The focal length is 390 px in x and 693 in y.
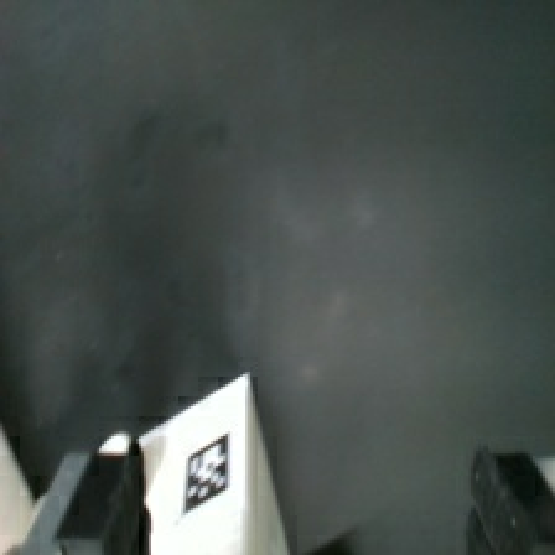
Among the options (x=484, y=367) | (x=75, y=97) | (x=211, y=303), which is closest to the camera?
(x=75, y=97)

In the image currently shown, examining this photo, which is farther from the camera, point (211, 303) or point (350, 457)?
point (350, 457)

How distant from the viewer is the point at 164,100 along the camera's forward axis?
0.524 feet

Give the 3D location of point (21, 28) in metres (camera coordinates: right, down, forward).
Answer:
(-0.098, -0.052, 0.147)

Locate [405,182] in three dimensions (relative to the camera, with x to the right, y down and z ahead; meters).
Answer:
(0.057, -0.024, 0.181)

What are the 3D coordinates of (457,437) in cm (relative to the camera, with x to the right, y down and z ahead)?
(10.0, 5.2, 22.3)

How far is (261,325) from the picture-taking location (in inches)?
7.51

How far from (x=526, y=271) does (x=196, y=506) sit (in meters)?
0.173

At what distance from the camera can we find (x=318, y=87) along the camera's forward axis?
0.165 metres

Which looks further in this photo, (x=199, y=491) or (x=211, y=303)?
(x=211, y=303)

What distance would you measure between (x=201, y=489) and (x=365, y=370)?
0.295 feet

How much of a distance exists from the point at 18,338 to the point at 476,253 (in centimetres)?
21.7

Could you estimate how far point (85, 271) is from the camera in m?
0.174

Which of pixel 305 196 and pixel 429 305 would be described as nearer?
pixel 305 196

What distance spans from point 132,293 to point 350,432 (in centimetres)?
11.9

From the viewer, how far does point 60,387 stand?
186 mm

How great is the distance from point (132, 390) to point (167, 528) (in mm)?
49

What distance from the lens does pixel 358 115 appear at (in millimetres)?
170

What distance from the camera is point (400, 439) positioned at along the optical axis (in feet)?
0.717

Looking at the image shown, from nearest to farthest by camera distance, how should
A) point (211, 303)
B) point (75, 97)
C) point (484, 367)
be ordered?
1. point (75, 97)
2. point (211, 303)
3. point (484, 367)

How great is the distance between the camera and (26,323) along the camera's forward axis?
0.579ft

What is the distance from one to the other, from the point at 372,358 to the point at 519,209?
0.081 m

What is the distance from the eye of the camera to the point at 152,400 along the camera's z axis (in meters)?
0.194
